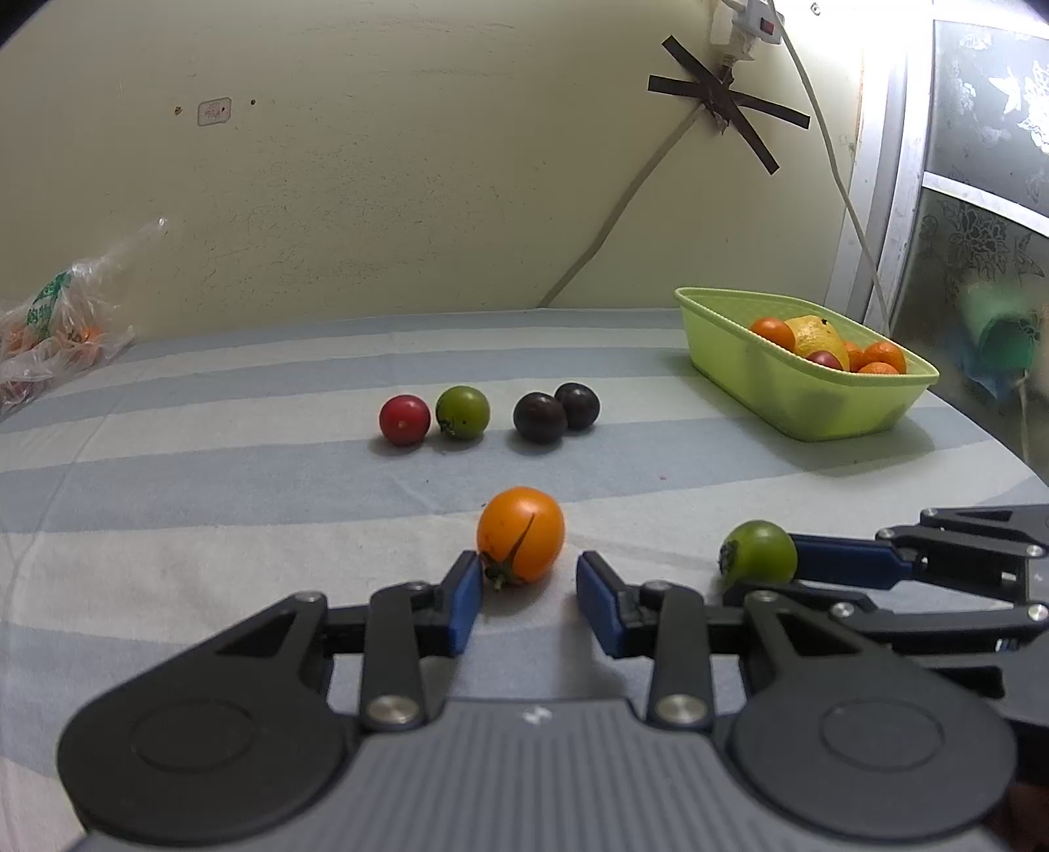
1. Does a rightward nudge carry the yellow fruit at pixel (813, 335) toward the centre or away from the centre of the image?
Away from the centre.
2. Which arrow key, right or left, moves a cursor on this image from the red tomato at pixel (406, 415) toward the untouched orange tomato at pixel (883, 350)?
Right.
3. If you faced the camera, which of your ears, right or left, would be nearer to the untouched orange tomato at pixel (883, 350)?
Left.
4. Suppose the photo fades out column by column, beginning on the left. Is the green tub at pixel (810, 400) gone before the middle of the picture?
No.
5. From the camera's view, can you rule out the red tomato at pixel (406, 415) being to the left of the yellow fruit at pixel (813, 335)?
No.
